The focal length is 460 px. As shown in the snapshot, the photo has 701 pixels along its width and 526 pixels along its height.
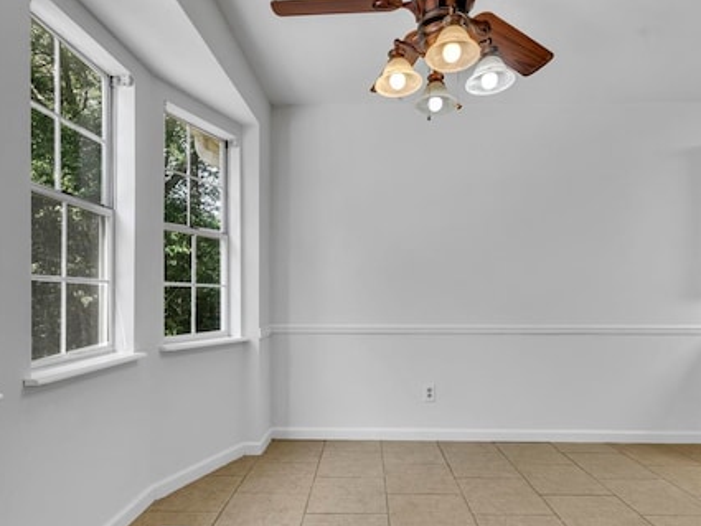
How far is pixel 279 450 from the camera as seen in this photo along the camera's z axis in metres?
3.09

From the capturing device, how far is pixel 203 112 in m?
2.86

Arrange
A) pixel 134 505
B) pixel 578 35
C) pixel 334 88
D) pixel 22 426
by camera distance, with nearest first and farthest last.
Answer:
pixel 22 426
pixel 134 505
pixel 578 35
pixel 334 88

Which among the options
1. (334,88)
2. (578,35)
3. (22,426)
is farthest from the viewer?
(334,88)

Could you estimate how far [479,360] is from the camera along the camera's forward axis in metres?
3.34

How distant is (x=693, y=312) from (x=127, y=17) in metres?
3.91

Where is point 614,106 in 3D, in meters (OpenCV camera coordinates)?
(1.93, -1.13, 3.40)

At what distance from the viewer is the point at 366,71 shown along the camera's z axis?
3.01m

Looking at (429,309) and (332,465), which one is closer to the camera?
(332,465)

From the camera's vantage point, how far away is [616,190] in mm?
3356

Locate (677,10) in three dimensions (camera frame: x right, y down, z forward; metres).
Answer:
(1.63, -1.25, 2.35)

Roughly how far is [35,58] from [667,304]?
3.96 metres

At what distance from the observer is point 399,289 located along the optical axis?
11.1 ft

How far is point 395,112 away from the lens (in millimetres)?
3455

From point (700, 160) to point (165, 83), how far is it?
3.63 meters

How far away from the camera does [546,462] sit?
2.87m

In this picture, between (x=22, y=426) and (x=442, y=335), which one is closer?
(x=22, y=426)

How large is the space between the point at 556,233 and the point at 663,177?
2.88 feet

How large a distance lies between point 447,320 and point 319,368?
3.37ft

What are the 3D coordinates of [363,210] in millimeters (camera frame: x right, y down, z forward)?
(102, -377, 3432)

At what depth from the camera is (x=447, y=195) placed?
134 inches

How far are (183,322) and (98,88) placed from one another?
129 cm

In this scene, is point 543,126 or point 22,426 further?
point 543,126
